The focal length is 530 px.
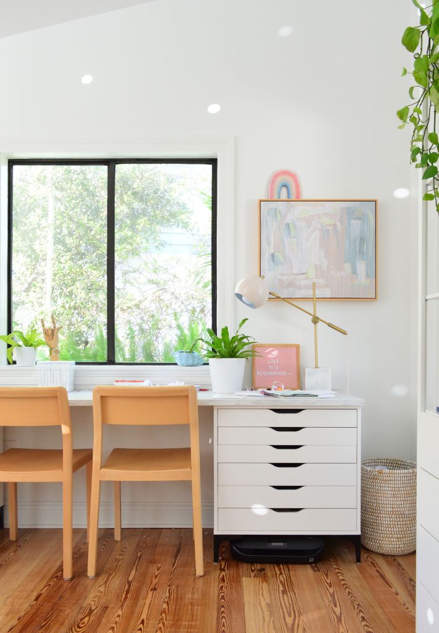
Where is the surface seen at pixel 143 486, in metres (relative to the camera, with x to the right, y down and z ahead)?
(-0.43, 0.96, 3.00)

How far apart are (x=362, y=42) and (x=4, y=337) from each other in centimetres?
263

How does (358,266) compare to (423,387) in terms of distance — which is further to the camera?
(358,266)

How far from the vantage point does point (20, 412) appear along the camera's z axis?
7.73 feet

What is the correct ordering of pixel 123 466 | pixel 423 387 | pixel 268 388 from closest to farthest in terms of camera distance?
pixel 423 387 < pixel 123 466 < pixel 268 388

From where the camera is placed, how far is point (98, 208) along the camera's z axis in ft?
10.6

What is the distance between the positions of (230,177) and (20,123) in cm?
126

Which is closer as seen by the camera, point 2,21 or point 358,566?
point 358,566

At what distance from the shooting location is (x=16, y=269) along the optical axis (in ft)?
10.6

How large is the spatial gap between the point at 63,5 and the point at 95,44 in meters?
0.25

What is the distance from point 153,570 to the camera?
7.84 feet

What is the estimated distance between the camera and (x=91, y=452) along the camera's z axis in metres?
2.65

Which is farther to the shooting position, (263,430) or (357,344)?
(357,344)

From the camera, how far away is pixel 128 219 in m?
3.21

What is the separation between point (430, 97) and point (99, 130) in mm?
2196

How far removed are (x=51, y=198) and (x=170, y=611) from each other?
236cm

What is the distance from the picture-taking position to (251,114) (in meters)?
3.02

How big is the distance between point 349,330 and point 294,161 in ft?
3.30

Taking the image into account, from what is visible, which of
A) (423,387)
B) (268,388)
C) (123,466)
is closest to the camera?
(423,387)

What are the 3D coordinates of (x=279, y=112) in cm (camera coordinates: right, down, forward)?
(34, -116, 301)

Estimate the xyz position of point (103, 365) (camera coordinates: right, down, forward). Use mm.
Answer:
(-687, 291, 3137)

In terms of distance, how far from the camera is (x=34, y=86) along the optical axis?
10.0ft

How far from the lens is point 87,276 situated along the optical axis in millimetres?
3213
